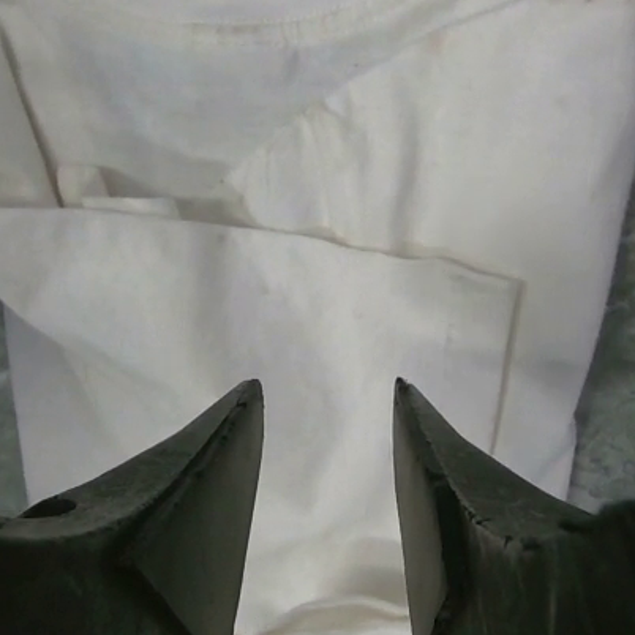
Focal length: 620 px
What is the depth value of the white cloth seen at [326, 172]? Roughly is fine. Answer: 19 centimeters
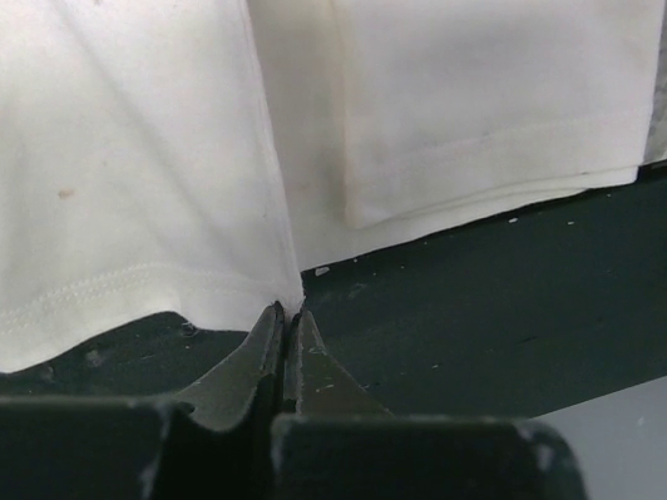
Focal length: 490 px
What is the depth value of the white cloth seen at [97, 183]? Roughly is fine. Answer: 15 centimeters
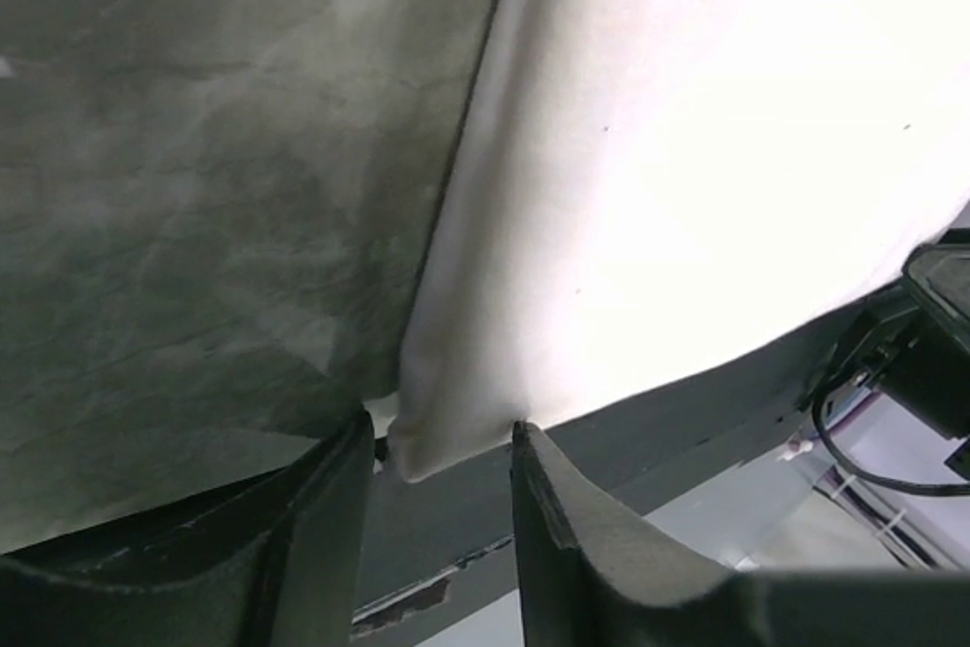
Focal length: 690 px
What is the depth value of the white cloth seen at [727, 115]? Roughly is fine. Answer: 13 centimeters
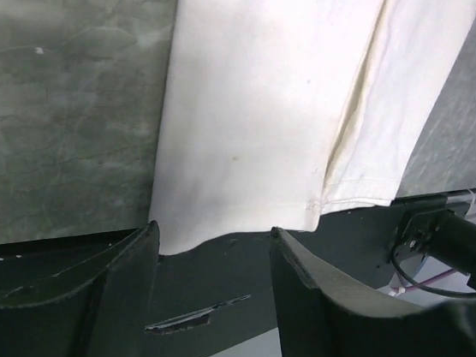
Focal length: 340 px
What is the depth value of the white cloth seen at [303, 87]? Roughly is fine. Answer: 20 centimeters
